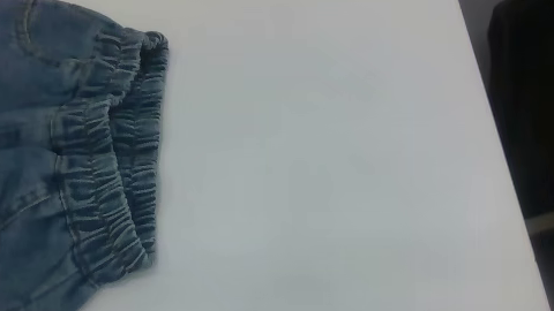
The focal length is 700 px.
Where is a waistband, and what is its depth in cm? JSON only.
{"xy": [110, 160], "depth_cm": 49.7}
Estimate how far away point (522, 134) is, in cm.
79.4
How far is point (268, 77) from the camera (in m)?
0.56
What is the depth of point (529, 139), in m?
0.79
